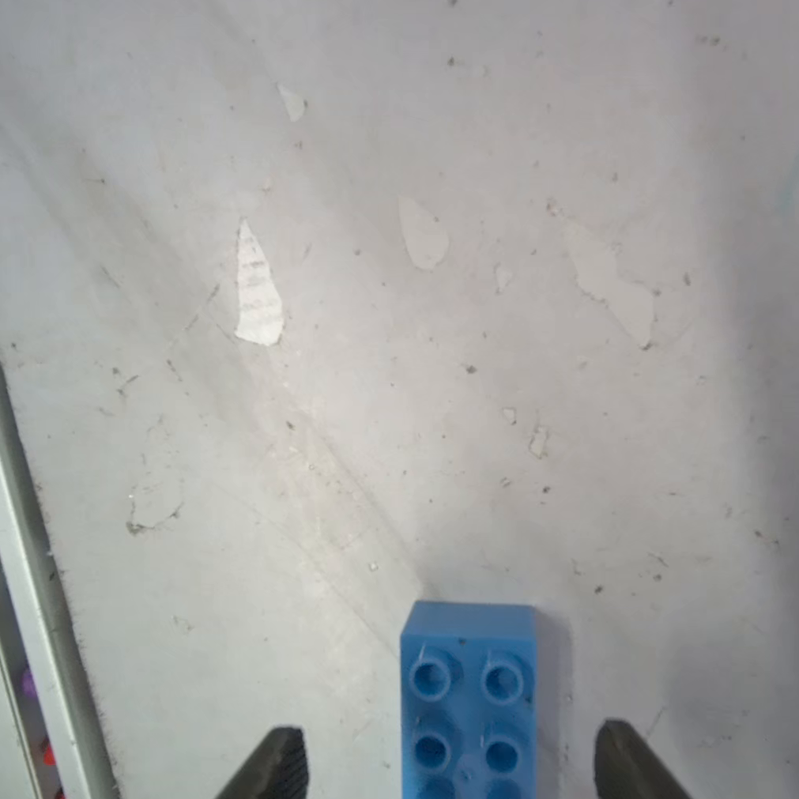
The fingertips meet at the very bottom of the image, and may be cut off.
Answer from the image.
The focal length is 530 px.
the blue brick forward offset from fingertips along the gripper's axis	0.029 meters
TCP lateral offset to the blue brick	right by 0.004 meters
